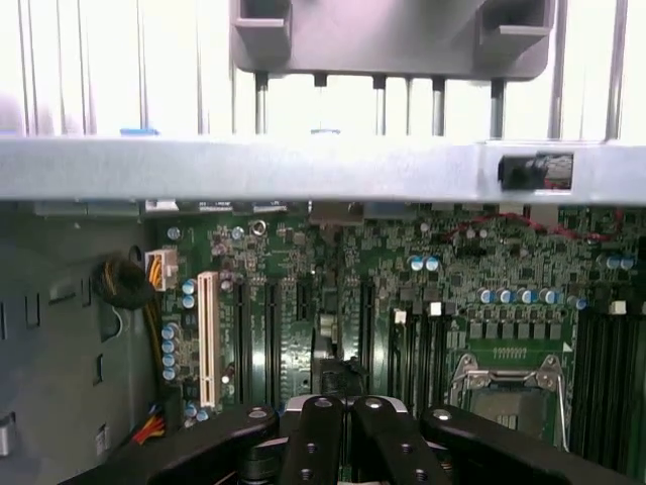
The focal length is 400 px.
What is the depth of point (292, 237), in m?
0.256
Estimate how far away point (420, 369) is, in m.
0.262
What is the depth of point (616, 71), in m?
0.264
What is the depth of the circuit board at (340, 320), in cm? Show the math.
Real size ≈ 27.3 cm
Edge pixels: (163, 316), (576, 326)
Size in the image = √((576 - 163)² + (326 - 316)²) = 413 px
Depth = focal length × real size / size in the image = 400 × 27.3 / 413 = 26.4 cm
